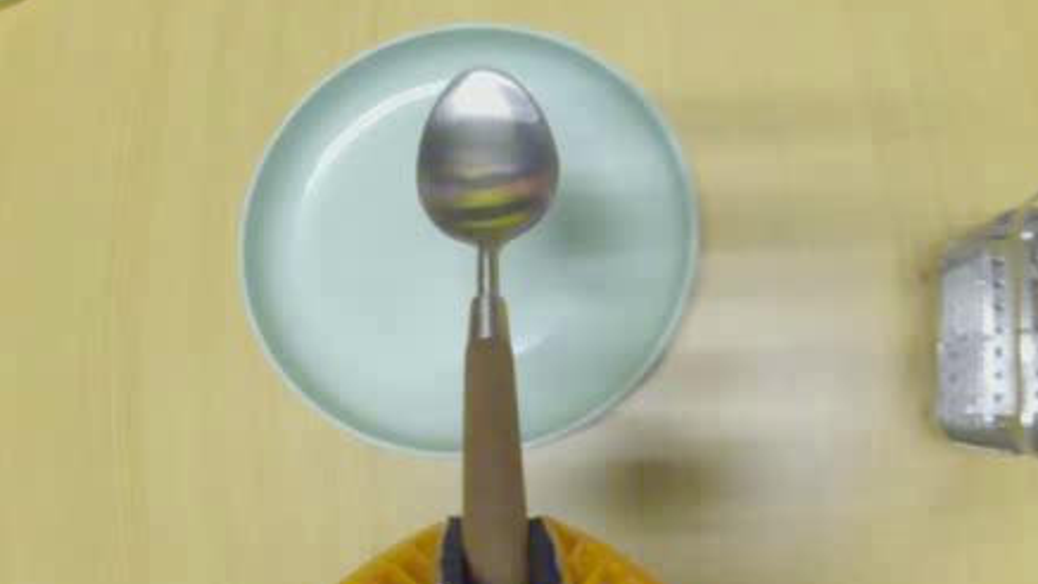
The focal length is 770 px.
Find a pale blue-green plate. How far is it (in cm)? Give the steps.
Pixel: (350, 262)
Edges: (241, 240), (697, 240)
Size in pixels = 697 − 241 = 456 px
Physical size ≈ 20.4 cm
Distance = focal length × physical size ÷ size in pixels = 770 × 20.4 ÷ 456 = 34.4 cm
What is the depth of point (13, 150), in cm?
40.6
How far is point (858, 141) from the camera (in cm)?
32.2
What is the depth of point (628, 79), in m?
0.32
